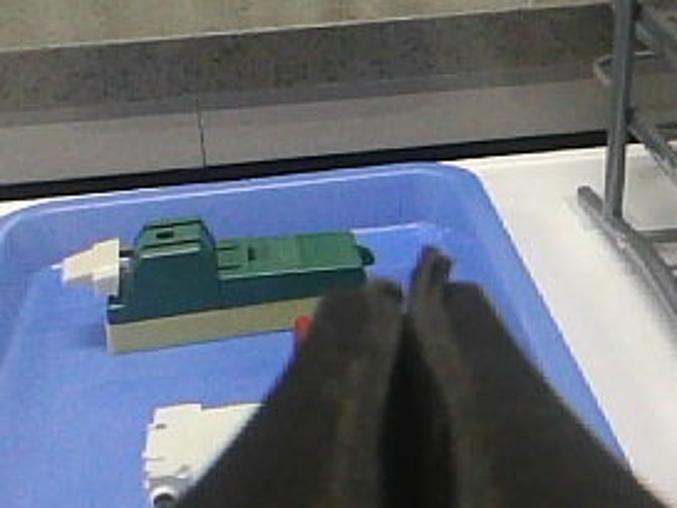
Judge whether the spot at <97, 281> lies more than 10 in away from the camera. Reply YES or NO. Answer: YES
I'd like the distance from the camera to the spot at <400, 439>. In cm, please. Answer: Roughly 11.0 cm from the viewpoint.
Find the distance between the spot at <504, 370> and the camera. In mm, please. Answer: Roughly 101 mm from the viewpoint.
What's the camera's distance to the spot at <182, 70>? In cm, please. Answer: The camera is 71.0 cm from the spot at <182, 70>.
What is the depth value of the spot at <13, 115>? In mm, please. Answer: Roughly 716 mm.
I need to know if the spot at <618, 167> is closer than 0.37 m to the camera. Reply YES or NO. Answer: NO
